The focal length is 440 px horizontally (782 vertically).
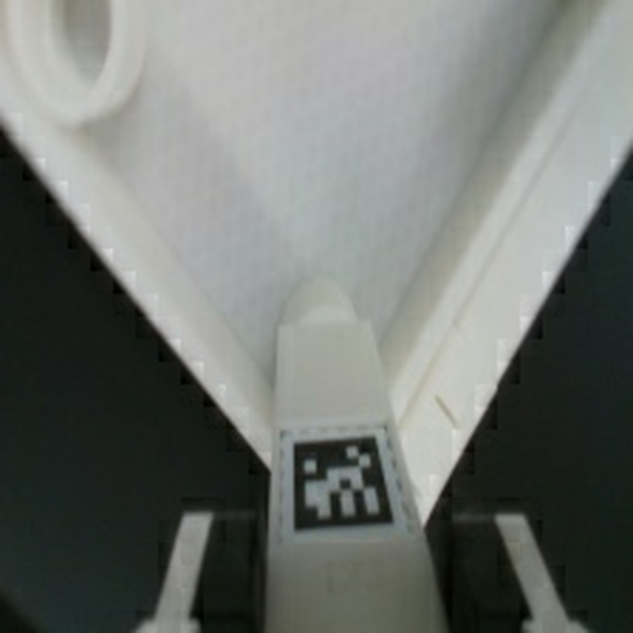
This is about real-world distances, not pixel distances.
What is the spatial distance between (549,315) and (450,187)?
0.055 meters

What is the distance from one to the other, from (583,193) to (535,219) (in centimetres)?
1.7

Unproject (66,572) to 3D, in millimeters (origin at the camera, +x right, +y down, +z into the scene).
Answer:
(-107, 61, 187)

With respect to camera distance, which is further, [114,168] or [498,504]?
[498,504]

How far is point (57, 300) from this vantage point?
6.67 inches

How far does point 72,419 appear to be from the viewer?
177 mm

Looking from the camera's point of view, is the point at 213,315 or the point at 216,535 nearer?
the point at 216,535

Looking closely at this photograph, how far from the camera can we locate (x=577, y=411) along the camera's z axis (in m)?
0.198

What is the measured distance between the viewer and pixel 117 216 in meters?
0.149

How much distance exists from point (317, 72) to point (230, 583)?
0.392 feet

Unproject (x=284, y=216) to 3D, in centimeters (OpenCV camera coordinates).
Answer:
(-1.4, -2.1, 17.1)

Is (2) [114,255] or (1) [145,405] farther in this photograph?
(1) [145,405]

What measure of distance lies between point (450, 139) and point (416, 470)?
0.072 meters

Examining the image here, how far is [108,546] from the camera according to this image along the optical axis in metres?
0.187

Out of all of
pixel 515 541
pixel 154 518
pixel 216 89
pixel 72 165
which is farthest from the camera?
pixel 154 518

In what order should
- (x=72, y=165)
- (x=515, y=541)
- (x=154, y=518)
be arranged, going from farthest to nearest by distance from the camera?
(x=154, y=518) > (x=72, y=165) > (x=515, y=541)

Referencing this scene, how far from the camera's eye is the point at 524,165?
0.150 metres

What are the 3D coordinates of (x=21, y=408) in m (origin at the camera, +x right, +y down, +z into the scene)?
(-0.117, 0.021, 0.175)

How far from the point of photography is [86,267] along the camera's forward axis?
0.552 ft

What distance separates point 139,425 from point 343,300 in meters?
0.086

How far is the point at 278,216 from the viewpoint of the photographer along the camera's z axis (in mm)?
170

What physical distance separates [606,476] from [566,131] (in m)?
0.106

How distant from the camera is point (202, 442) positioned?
0.601 ft
